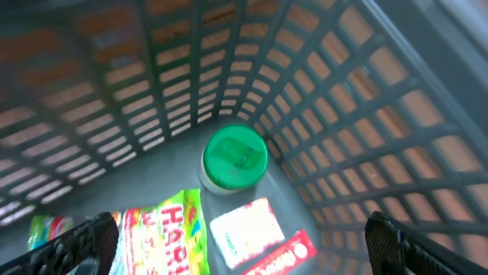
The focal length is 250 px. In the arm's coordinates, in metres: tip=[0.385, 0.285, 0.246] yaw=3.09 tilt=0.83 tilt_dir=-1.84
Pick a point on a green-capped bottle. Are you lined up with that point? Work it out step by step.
Green-capped bottle: pixel (234, 156)
Going straight down, the gripper lands at: (201, 226)
Error right in the image: about 0.025 m
Error up in the image: about 0.068 m
Image right, in the arm's axes = (cos(yaw), sin(yaw)) = (cos(3.09), sin(3.09)) = (-0.999, 0.052)
Image up, in the arm's axes = (-sin(yaw), cos(yaw)) = (-0.052, -0.999)
Move = error right * image right + error up * image up = 0.025 * (-0.999, 0.052) + 0.068 * (-0.052, -0.999) = (-0.029, -0.067) m
Target = tip + move = (0.385, 0.285) + (-0.029, -0.067) = (0.356, 0.218) m
Length of the move = sqrt((-0.029)^2 + (-0.067)^2) = 0.073 m
Lined up (within 0.02 m)? 0.073 >= 0.02, so no
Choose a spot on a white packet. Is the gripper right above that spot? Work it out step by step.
White packet: pixel (245, 228)
Going straight down, the gripper lands at: (201, 226)
Error right in the image: about 0.052 m
Error up in the image: about -0.001 m
Image right, in the arm's axes = (cos(yaw), sin(yaw)) = (cos(3.09), sin(3.09)) = (-0.999, 0.052)
Image up, in the arm's axes = (-sin(yaw), cos(yaw)) = (-0.052, -0.999)
Move = error right * image right + error up * image up = 0.052 * (-0.999, 0.052) + (-0.001) * (-0.052, -0.999) = (-0.052, 0.004) m
Target = tip + move = (0.385, 0.285) + (-0.052, 0.004) = (0.333, 0.289) m
Length of the move = sqrt((-0.052)^2 + 0.004^2) = 0.052 m
Lined up (within 0.02 m)? 0.052 >= 0.02, so no
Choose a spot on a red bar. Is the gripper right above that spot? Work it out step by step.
Red bar: pixel (286, 256)
Going straight down, the gripper lands at: (201, 226)
Error right in the image: about 0.107 m
Error up in the image: about -0.033 m
Image right, in the arm's axes = (cos(yaw), sin(yaw)) = (cos(3.09), sin(3.09)) = (-0.999, 0.052)
Image up, in the arm's axes = (-sin(yaw), cos(yaw)) = (-0.052, -0.999)
Move = error right * image right + error up * image up = 0.107 * (-0.999, 0.052) + (-0.033) * (-0.052, -0.999) = (-0.105, 0.039) m
Target = tip + move = (0.385, 0.285) + (-0.105, 0.039) = (0.280, 0.324) m
Length of the move = sqrt((-0.105)^2 + 0.039^2) = 0.112 m
Lined up (within 0.02 m)? 0.112 >= 0.02, so no
